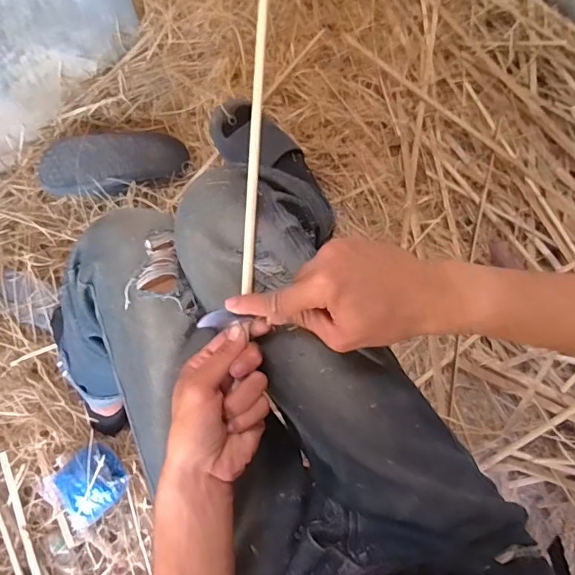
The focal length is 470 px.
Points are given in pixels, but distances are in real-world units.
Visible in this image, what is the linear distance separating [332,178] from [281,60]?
28.0 cm

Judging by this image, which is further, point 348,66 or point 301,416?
point 348,66

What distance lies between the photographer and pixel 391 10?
41.23 inches

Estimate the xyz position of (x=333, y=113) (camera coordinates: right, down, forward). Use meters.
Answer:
(0.091, -0.346, 0.928)

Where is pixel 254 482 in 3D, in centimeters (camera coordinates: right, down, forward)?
(-3.2, 19.1, 45.9)

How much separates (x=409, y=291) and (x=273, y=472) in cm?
26.0

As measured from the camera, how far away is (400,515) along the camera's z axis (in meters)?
0.432

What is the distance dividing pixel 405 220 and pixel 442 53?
405 mm

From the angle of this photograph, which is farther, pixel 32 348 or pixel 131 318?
pixel 32 348

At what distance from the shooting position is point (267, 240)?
402 mm

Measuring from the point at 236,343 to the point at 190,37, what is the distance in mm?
869

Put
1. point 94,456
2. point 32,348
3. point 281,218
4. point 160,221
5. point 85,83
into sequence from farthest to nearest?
point 85,83 > point 32,348 > point 94,456 > point 160,221 > point 281,218

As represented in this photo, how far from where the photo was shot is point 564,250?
2.899 ft

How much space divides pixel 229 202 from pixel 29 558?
0.735m

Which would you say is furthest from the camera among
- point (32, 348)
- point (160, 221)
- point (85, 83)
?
point (85, 83)

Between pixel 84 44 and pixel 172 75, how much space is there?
18.2 cm

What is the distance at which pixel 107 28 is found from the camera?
91.1cm

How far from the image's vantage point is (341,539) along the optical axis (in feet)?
1.506

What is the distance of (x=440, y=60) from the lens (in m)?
0.998

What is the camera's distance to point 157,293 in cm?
42.3

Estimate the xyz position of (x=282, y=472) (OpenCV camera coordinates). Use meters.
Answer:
(-0.005, 0.197, 0.497)

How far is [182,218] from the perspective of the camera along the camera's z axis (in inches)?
16.45

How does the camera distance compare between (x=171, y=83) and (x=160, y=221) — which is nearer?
(x=160, y=221)
